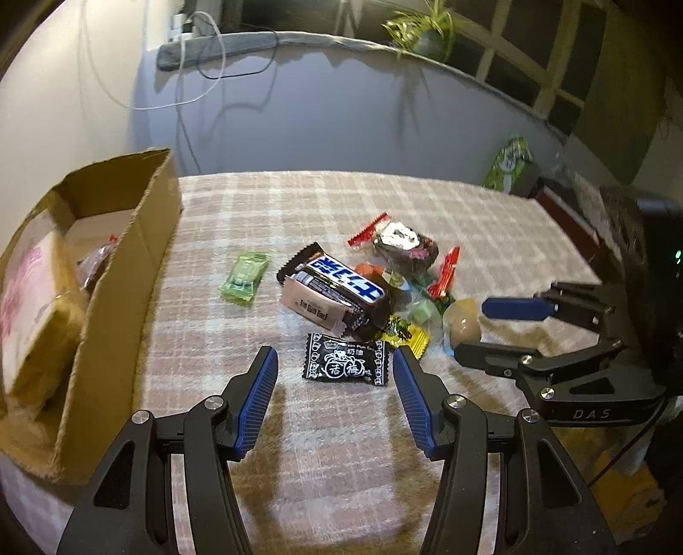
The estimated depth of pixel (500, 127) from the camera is 67.6 centimetres.
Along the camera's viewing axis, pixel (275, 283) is 18.7 centimetres out.
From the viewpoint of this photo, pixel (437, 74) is 52.6 centimetres away.
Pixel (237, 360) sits 14.5 centimetres from the camera.
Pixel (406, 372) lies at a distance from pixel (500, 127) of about 99.6 centimetres.
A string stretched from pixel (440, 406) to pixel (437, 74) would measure 81.6 centimetres.
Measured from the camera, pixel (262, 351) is 10.8 centimetres away.
